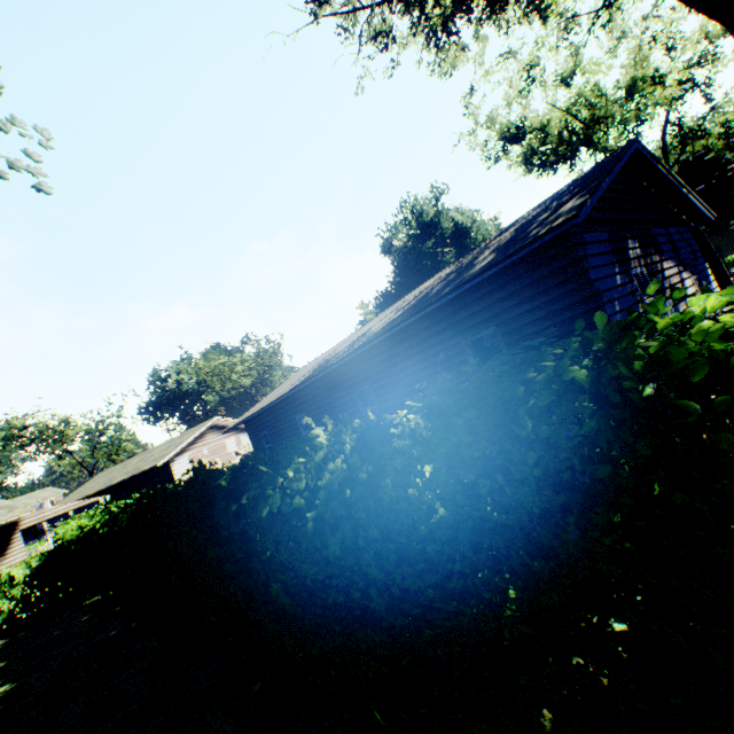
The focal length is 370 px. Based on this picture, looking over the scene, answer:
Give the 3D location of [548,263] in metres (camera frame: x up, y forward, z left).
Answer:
(1.98, 7.00, -3.47)

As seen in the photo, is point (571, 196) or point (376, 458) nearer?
point (376, 458)

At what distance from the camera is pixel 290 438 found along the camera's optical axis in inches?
701

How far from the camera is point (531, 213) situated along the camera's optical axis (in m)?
10.3

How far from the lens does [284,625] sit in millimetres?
4234

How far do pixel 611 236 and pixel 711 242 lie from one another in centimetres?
9785

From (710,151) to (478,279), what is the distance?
29.0 meters

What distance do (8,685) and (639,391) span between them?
14.3m

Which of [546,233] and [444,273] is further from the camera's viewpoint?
[444,273]

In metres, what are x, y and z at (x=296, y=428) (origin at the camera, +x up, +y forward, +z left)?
(-2.85, 17.03, 3.27)

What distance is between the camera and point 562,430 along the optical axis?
1883 mm

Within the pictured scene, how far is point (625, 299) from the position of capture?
7195 mm

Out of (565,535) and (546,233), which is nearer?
(565,535)

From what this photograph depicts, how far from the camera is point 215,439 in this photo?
108ft

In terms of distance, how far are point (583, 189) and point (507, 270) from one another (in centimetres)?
196

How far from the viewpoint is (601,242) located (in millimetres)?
7395

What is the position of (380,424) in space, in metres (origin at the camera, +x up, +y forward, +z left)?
(-0.51, 3.26, -0.12)

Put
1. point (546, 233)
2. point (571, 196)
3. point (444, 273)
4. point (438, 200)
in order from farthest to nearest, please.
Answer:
point (438, 200), point (444, 273), point (571, 196), point (546, 233)

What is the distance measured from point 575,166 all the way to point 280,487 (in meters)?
39.7

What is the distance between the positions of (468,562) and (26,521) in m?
30.5

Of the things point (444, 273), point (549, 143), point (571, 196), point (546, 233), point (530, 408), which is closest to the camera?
point (530, 408)

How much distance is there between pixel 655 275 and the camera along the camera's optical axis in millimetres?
8852

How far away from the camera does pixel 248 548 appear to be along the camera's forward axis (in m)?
5.20
